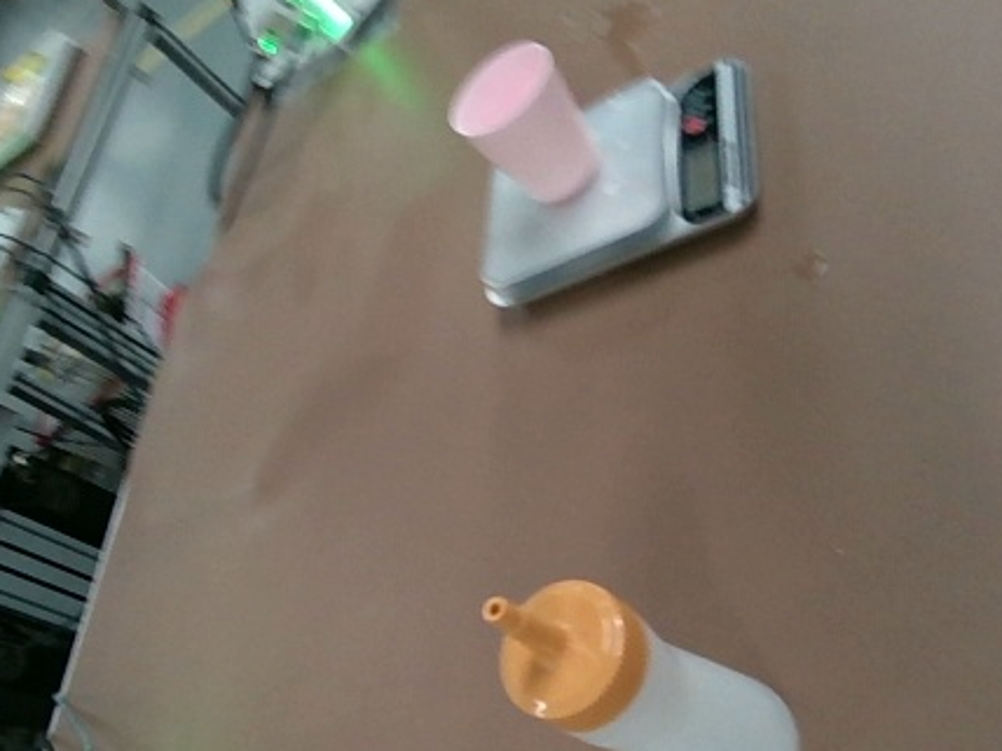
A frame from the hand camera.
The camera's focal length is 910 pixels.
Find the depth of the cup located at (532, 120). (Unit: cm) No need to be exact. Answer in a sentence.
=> The cup located at (532, 120) has a depth from the camera of 57 centimeters.
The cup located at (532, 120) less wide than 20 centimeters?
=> yes
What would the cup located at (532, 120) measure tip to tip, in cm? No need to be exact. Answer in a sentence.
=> The estimated length of the cup located at (532, 120) is 11 centimeters.
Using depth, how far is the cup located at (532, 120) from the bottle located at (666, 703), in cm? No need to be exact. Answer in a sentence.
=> The distance of the cup located at (532, 120) from the bottle located at (666, 703) is about 40 centimeters.
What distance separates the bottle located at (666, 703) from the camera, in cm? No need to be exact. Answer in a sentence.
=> Relative to the camera, the bottle located at (666, 703) sits at a depth of 33 centimeters.
